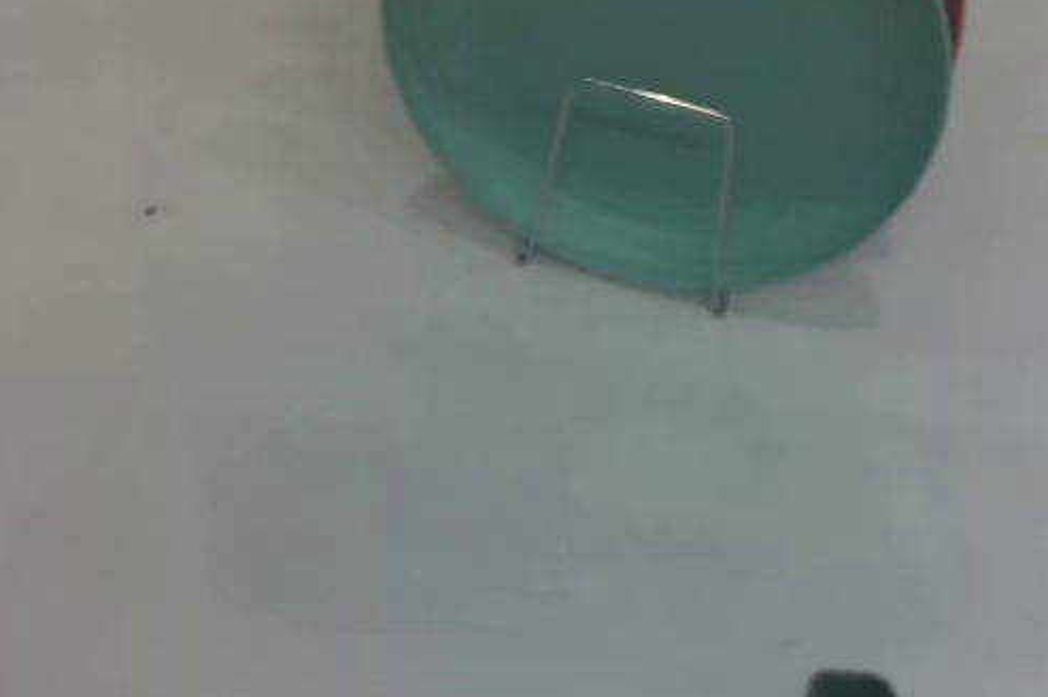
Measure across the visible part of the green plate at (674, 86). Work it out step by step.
Physical size ≈ 20.9 cm
Opposite edges: (411, 120), (944, 120)
Size in pixels = 944 - 411 = 533 px
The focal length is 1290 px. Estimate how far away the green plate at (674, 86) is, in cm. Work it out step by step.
Distance from the camera = focal length × physical size / size in pixels = 1290 × 20.9 / 533 = 50.6 cm
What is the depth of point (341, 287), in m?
0.526
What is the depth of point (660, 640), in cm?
45.7
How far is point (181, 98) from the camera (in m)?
0.570
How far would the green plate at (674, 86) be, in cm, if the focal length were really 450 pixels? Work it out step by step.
Distance from the camera = focal length × physical size / size in pixels = 450 × 20.9 / 533 = 17.6 cm
